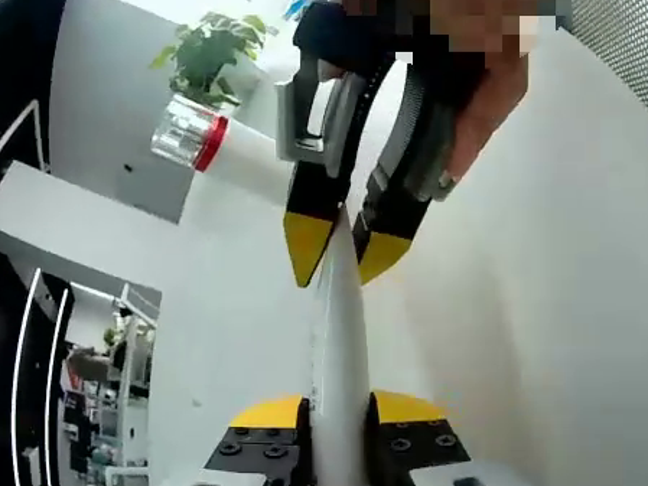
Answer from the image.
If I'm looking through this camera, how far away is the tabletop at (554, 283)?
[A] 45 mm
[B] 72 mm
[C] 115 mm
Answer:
C
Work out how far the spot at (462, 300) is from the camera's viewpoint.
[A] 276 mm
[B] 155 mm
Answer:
B
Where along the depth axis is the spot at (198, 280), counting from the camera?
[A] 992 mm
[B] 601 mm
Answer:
B
